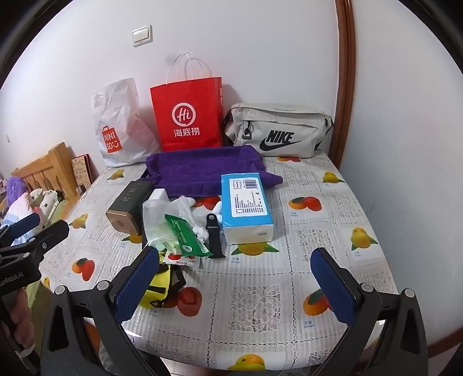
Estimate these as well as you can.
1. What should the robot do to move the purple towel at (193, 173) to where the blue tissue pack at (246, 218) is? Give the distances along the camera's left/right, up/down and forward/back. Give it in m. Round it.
0.15 to the right; 0.11 down; 0.22 back
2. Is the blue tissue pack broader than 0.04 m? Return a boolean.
true
